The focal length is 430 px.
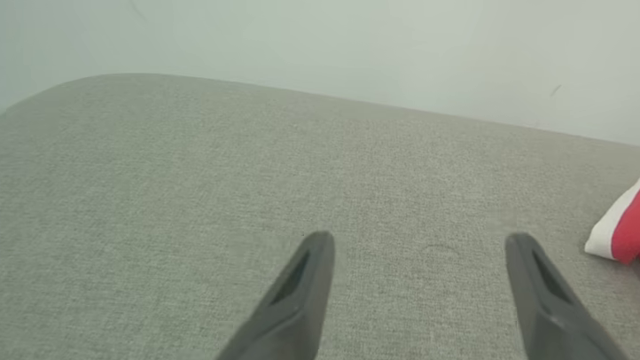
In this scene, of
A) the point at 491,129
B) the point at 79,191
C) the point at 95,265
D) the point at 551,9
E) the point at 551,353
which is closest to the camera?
the point at 551,353

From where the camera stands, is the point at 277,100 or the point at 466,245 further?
the point at 277,100

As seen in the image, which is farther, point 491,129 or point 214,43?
point 214,43

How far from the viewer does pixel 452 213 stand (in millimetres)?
272

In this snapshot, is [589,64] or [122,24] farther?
[122,24]

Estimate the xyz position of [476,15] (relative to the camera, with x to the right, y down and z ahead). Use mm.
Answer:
(206, -218, 568)

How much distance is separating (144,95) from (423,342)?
1.149 feet

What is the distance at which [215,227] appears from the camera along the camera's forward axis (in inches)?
10.20

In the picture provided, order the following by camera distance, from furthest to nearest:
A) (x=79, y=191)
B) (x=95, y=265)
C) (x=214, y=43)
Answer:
(x=214, y=43) → (x=79, y=191) → (x=95, y=265)

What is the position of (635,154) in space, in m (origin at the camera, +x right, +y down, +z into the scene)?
(0.318, -0.030, 0.393)

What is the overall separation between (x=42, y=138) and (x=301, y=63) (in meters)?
0.358

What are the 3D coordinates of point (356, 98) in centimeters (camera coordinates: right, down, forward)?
(5.5, -11.7, 64.4)

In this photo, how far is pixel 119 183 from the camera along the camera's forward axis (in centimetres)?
29.6

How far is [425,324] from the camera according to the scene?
20.0 cm

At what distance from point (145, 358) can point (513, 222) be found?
0.219 m

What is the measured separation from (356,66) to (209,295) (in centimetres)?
47.2

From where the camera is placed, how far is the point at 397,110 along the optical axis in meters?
0.433

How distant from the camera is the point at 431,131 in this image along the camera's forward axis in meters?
0.391

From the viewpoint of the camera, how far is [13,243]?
0.818 ft

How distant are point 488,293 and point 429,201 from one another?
8.3cm

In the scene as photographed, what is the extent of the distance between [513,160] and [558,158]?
0.051 meters

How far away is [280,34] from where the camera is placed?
24.42 inches

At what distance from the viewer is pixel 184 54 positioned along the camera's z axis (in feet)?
2.142
